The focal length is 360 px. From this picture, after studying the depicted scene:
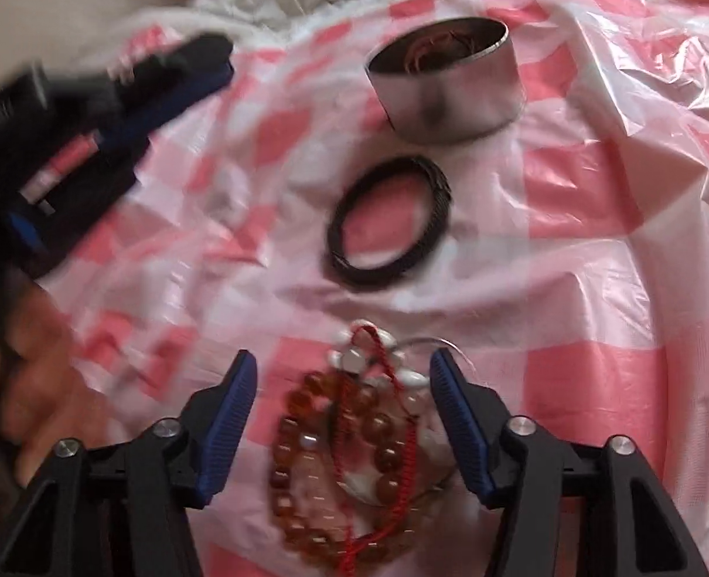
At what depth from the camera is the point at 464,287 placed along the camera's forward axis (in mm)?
147

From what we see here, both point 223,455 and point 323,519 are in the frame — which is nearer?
point 223,455

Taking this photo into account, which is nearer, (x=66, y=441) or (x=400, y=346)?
(x=66, y=441)

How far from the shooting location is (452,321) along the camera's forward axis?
139 millimetres

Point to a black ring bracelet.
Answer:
(388,222)

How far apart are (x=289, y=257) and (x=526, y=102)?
0.597ft

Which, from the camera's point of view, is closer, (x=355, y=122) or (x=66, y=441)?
(x=66, y=441)

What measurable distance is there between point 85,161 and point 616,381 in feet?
0.745

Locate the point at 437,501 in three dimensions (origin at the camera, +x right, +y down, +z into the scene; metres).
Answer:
(0.029, 0.072, 0.105)

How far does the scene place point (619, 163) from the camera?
0.129 m

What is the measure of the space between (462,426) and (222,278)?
0.190 metres

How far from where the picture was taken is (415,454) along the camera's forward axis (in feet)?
0.376

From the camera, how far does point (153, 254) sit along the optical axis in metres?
0.289

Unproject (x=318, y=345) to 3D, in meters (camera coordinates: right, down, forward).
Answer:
(-0.017, 0.026, 0.166)

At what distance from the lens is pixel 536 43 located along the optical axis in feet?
0.688

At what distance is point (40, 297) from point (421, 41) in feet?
0.928

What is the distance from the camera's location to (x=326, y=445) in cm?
13.5

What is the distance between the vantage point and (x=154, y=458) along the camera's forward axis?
0.215 ft
